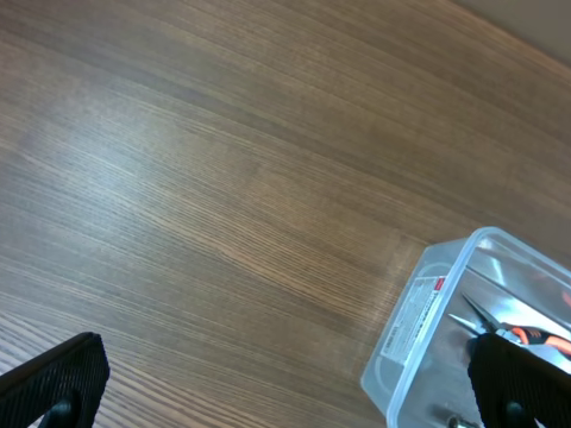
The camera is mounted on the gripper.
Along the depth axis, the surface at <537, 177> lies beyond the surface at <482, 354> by 34 cm.
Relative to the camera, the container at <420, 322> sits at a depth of 31 cm.
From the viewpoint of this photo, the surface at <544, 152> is 44 cm away.
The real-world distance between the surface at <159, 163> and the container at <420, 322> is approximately 28 cm.
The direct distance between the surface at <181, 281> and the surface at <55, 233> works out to 12 cm.
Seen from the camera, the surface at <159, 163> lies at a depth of 37 cm.
